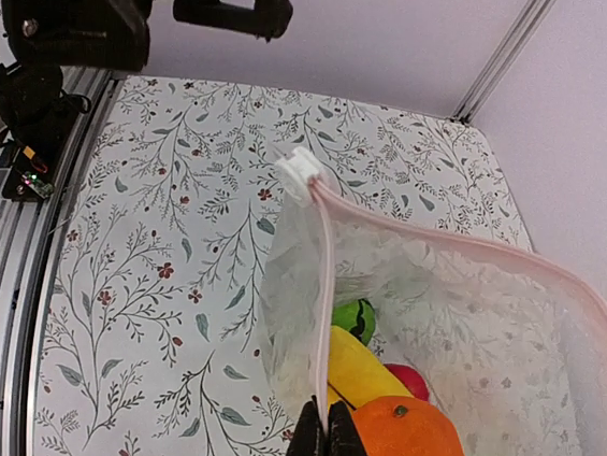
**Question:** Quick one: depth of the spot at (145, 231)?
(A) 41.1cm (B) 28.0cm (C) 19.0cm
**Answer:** A

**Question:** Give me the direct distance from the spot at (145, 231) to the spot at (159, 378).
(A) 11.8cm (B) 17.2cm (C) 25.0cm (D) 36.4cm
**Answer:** B

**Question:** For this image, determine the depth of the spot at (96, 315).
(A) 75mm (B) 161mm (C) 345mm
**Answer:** C

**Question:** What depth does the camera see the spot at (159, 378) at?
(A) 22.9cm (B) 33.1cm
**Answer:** B

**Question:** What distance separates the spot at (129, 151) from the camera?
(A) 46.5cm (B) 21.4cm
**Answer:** A

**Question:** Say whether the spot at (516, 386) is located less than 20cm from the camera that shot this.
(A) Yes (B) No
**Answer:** B

